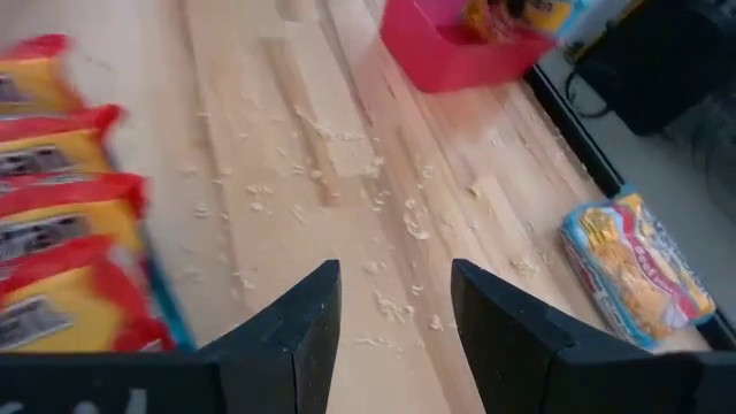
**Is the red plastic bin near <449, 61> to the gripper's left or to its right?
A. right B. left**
A

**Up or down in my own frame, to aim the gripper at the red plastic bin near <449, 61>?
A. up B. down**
A

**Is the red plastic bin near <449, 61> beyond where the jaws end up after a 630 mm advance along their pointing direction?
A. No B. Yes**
A

